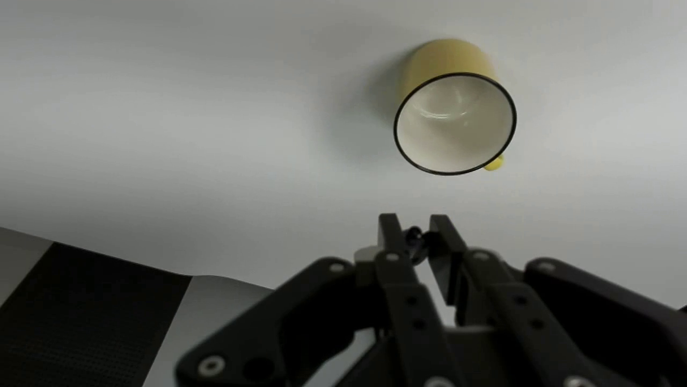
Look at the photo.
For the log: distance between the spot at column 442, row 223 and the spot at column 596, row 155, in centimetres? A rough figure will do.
36 centimetres
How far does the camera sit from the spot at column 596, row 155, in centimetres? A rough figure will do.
42 centimetres
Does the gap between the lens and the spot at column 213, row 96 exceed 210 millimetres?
Yes
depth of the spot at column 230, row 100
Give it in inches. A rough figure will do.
17 inches
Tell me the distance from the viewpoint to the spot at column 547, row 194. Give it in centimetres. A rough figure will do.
47 centimetres
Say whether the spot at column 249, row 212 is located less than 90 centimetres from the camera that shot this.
Yes
